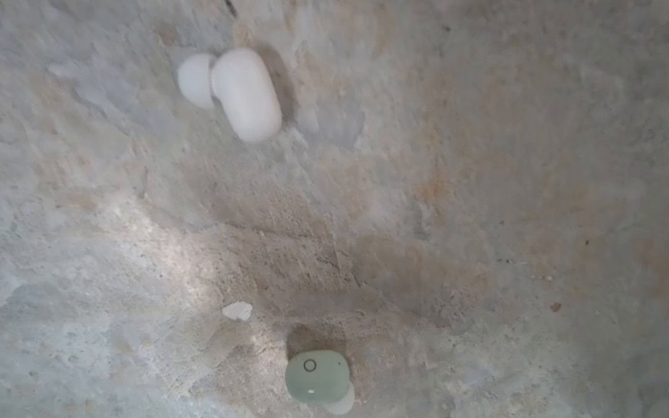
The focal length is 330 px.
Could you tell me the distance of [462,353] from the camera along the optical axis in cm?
12.4

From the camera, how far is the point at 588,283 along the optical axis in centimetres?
12.6

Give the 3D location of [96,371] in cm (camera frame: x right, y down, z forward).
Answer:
(-8.1, 5.2, 10.8)

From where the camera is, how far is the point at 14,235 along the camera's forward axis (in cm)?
9.8

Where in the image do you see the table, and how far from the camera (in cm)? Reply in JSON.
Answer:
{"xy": [540, 186], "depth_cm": 11.6}

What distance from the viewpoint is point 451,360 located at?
0.124 meters

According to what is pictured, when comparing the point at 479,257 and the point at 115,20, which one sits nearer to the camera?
the point at 115,20

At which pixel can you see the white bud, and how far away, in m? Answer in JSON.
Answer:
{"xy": [243, 92], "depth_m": 0.090}

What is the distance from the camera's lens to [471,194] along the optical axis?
11.4cm

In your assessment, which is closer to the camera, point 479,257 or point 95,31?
point 95,31

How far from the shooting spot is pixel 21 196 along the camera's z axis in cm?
9.7

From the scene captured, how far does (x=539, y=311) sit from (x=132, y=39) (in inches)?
6.20

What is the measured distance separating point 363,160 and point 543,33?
0.065 metres

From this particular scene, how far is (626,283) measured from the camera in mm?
128

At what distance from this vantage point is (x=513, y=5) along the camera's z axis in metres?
0.105

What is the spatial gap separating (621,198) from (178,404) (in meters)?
0.173

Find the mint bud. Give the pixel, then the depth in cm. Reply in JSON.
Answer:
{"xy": [317, 378], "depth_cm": 11.3}

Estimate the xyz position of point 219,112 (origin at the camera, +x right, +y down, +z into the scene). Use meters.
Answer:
(-0.033, -0.025, 0.099)

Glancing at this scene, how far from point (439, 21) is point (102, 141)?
102mm
